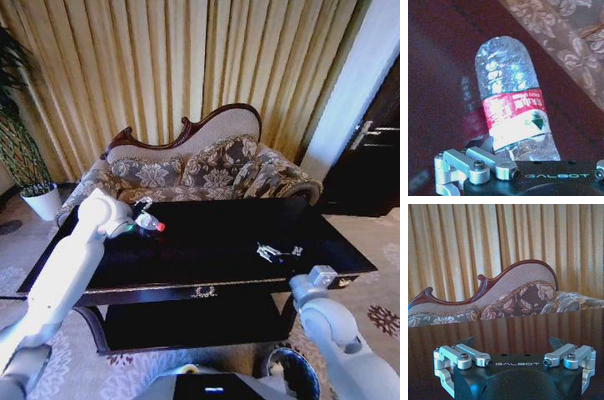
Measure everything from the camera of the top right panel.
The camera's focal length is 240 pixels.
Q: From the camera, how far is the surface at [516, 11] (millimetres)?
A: I'd estimate 1034 mm.
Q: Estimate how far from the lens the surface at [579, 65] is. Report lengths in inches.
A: The camera is 45.2 in from the surface at [579, 65].
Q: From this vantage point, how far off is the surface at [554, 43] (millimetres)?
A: Roughly 1107 mm from the viewpoint.
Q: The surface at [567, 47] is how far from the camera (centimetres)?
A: Roughly 114.8 cm from the viewpoint.
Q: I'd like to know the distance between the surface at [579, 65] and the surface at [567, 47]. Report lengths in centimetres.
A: Straight line: 10.7 cm.
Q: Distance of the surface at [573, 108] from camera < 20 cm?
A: no
